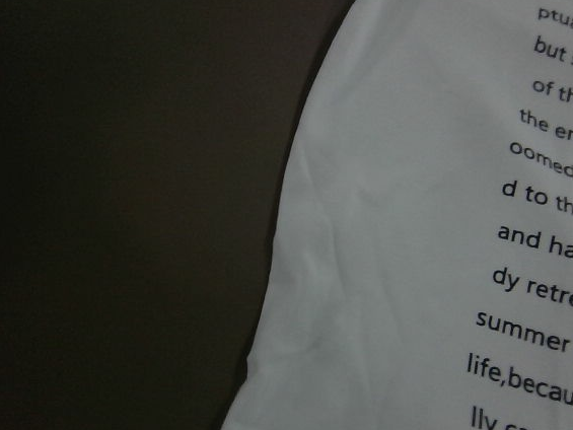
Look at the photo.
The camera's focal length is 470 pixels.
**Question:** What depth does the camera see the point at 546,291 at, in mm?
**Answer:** 229 mm.

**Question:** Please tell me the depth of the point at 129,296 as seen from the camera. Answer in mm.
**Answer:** 205 mm.

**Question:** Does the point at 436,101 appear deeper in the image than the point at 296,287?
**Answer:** Yes.

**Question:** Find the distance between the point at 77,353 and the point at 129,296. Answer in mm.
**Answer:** 31 mm.

